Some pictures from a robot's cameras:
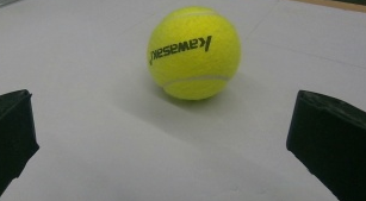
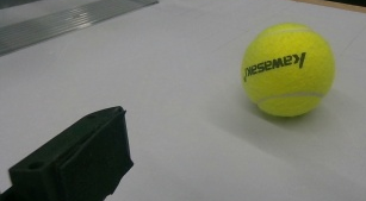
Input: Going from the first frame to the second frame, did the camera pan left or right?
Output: Left.
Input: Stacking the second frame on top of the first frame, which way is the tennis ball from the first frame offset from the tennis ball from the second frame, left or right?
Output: Left.
